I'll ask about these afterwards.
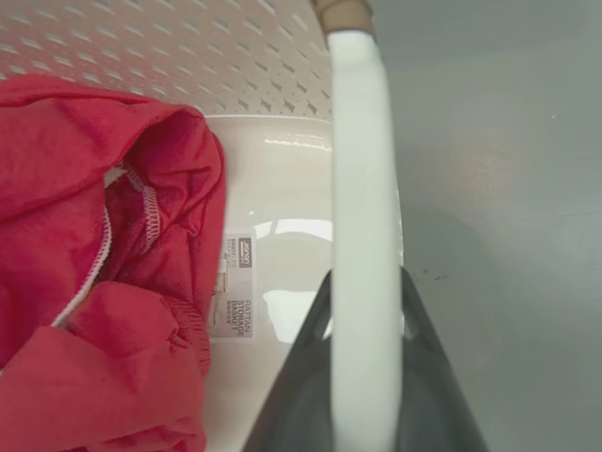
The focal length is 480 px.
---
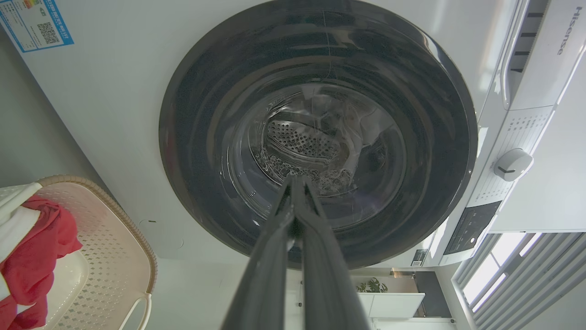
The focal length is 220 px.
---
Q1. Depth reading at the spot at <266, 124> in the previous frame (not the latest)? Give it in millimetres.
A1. 252 millimeters

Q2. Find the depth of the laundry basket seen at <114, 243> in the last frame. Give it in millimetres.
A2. 402 millimeters

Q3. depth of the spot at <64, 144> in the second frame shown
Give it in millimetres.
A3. 403 millimeters

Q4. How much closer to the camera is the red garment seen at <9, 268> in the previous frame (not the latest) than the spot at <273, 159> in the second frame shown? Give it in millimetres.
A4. 215 millimeters

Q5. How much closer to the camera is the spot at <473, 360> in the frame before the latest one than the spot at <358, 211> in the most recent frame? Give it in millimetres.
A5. 110 millimeters

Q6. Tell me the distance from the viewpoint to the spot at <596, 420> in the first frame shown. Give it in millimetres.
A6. 294 millimeters

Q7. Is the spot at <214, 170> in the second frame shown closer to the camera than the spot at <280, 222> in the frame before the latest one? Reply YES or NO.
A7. NO

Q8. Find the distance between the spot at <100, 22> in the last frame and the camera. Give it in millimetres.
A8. 280 millimeters

